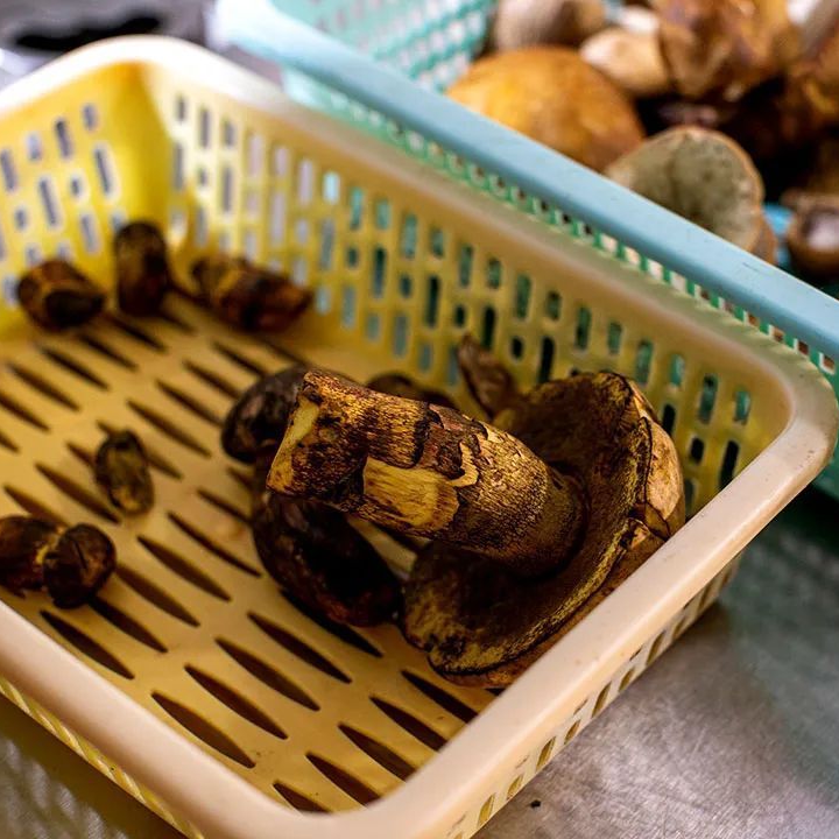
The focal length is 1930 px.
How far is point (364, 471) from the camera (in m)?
0.56
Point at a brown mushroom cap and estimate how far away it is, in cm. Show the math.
Position in the image: (610, 547)
Edge pixels: (444, 675), (648, 402)
Span in the image = √((648 − 444)² + (675 − 402)²) = 341 px
Actual span ≈ 10.9 cm
Distance from the camera = focal length × actual span ÷ span in the image = 1930 × 10.9 ÷ 341 = 61.7 cm
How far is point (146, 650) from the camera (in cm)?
65.5
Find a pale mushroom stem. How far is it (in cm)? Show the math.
Position in the image: (427, 474)
Edge pixels: (290, 424), (579, 529)
Span in the image = √((579 − 290)² + (529 − 424)²) = 307 px
Actual span ≈ 9.1 cm
Distance from the camera = focal length × actual span ÷ span in the image = 1930 × 9.1 ÷ 307 = 57.2 cm
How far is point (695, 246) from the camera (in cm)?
66.5
